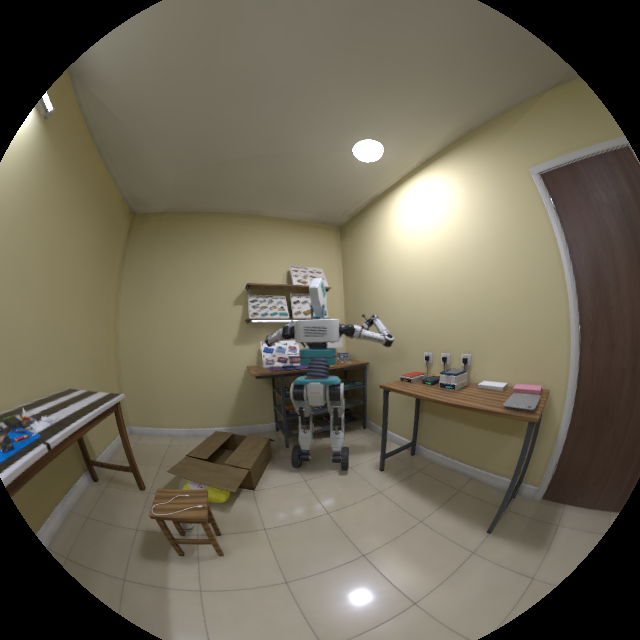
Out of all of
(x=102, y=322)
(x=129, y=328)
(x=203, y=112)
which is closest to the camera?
(x=203, y=112)

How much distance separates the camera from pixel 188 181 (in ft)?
4.899

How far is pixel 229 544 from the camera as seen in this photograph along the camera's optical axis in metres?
0.614

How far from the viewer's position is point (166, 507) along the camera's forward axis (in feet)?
1.678

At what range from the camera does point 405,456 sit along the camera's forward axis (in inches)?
60.37

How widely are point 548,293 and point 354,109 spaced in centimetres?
165.0

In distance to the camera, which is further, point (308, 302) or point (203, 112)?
point (308, 302)

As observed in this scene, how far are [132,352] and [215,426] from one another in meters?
1.236

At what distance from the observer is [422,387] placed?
4.107 ft

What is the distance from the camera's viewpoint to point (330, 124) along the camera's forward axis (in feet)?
3.576

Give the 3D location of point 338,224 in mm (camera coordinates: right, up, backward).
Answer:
(253, 1307, -2738)

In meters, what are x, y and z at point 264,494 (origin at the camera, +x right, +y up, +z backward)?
(-0.389, -1.222, -1.122)

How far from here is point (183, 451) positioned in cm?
151.8

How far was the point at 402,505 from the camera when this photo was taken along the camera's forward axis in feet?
3.066

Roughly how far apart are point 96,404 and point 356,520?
163.8cm

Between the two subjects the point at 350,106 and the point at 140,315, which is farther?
the point at 140,315

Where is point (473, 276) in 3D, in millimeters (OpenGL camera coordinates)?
(1036, 294, -1174)

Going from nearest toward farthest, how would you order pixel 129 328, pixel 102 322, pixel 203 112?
pixel 203 112 < pixel 102 322 < pixel 129 328

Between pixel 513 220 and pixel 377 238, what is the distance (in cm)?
142.3

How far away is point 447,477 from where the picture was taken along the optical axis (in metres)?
1.098

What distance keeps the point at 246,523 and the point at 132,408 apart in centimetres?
183.5

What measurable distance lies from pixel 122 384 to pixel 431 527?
2.967m

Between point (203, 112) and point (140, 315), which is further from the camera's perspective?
point (140, 315)
